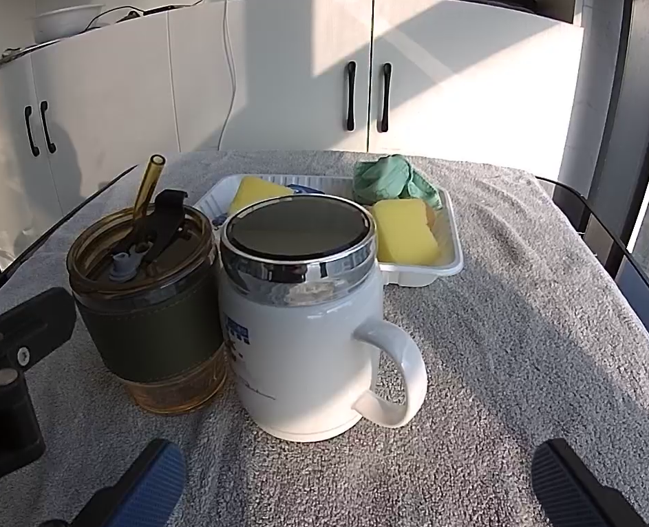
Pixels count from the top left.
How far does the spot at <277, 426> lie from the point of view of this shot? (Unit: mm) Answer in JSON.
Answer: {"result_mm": 223}
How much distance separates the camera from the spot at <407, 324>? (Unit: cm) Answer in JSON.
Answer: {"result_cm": 32.0}
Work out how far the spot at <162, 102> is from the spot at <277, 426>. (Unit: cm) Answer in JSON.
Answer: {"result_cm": 76.1}
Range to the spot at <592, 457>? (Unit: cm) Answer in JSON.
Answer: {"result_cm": 20.4}
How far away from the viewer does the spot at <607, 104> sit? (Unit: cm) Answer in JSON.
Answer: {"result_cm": 62.9}
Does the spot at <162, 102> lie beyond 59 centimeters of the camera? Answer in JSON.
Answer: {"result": true}
